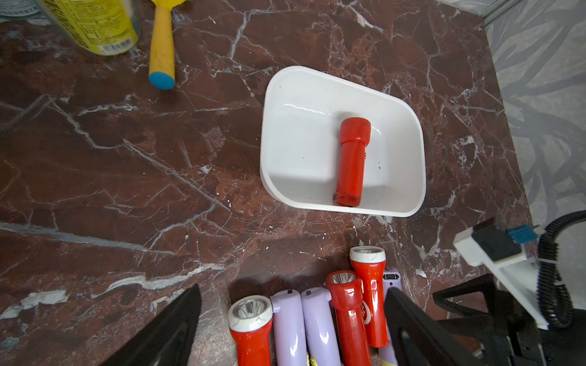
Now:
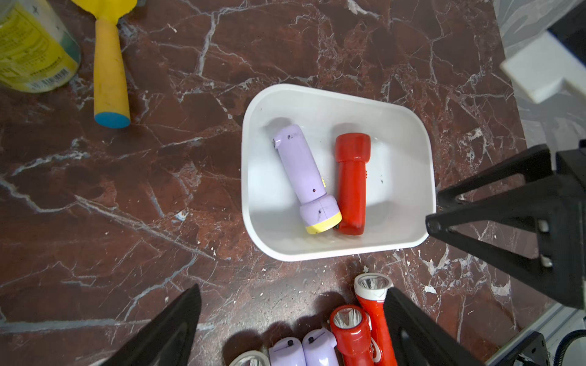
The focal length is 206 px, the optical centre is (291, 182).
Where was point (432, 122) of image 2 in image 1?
[427, 124]
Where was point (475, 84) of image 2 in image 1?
[468, 98]
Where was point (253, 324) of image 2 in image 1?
[258, 273]
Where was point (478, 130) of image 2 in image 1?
[470, 137]
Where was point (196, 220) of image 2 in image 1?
[217, 175]
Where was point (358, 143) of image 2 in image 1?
[359, 126]
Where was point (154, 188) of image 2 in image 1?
[185, 143]
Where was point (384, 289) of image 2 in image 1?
[375, 255]
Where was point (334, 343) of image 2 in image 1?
[329, 297]
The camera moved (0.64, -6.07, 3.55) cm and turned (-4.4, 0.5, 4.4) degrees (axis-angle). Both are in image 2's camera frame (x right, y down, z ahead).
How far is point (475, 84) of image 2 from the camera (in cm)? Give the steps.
Match in image 1: (468, 98)
Lens distortion: small, but non-square pixels can throw off triangulation
Depth by eye ≈ 43.8 cm
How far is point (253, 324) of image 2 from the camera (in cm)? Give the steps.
Match in image 1: (258, 273)
Lens distortion: small, but non-square pixels can throw off triangulation
Depth by eye ≈ 23.5 cm
